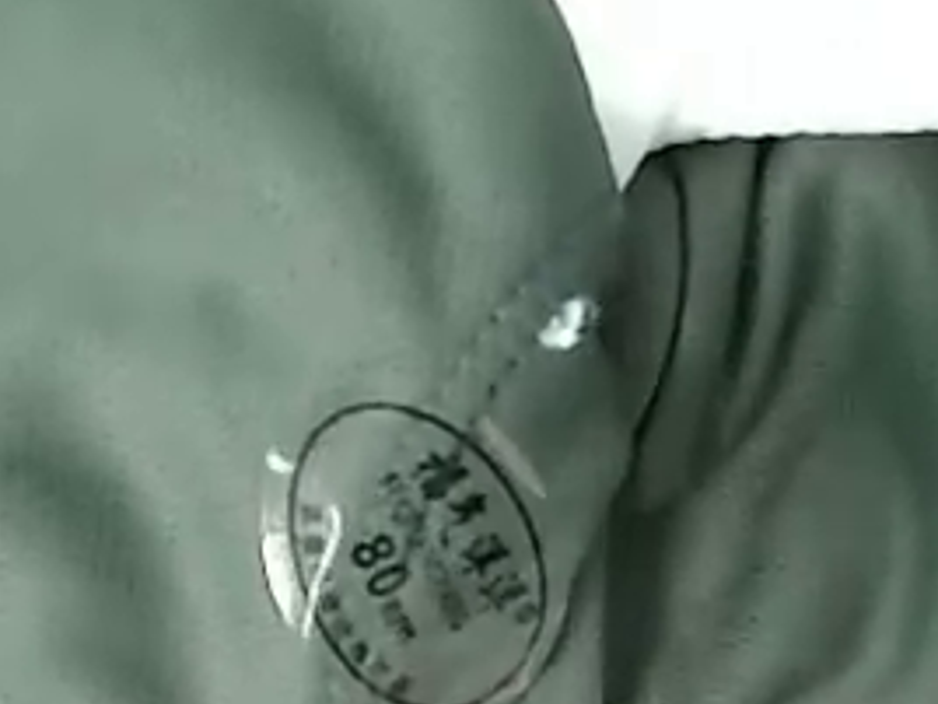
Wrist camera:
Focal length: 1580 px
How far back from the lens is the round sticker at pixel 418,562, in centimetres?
roughly 14.3 cm
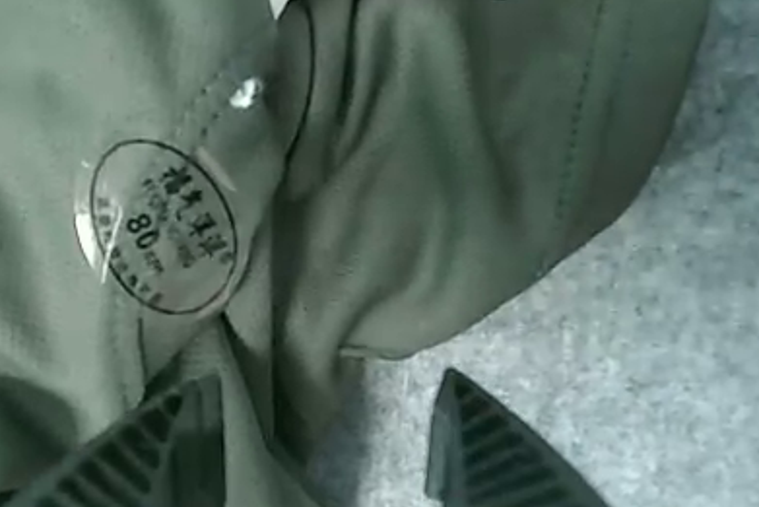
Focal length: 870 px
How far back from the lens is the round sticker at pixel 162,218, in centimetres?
roughly 14.0 cm
